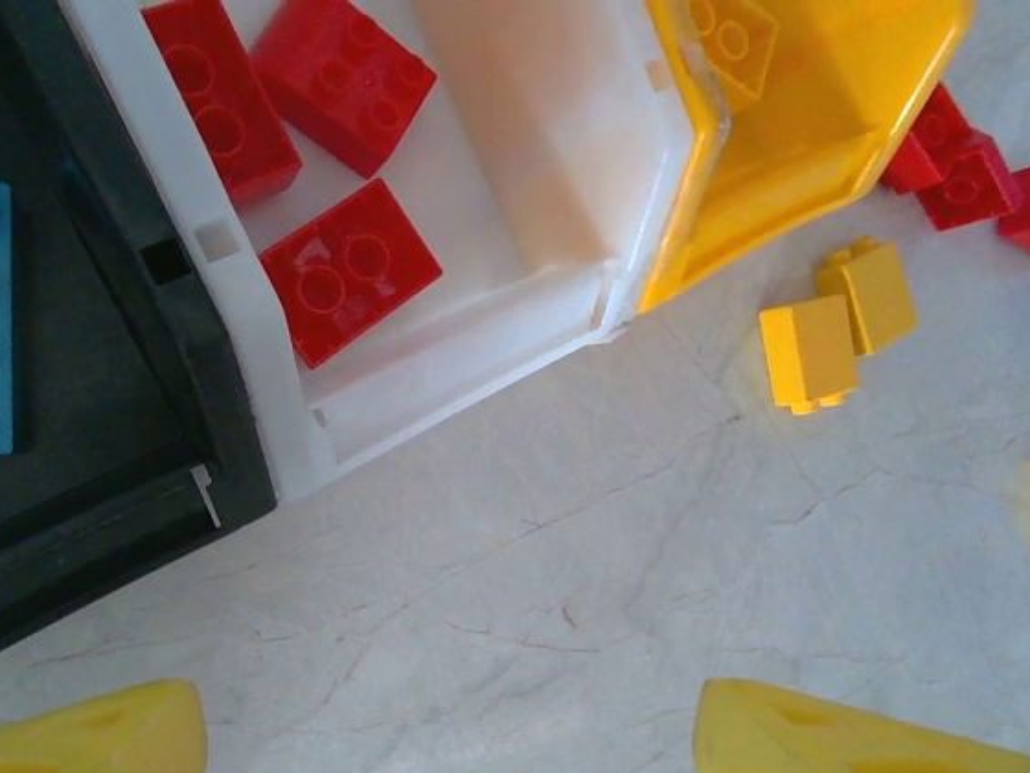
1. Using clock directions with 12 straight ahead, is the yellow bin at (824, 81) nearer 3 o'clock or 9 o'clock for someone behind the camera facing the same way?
3 o'clock
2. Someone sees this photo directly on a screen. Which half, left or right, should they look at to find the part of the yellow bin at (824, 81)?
right
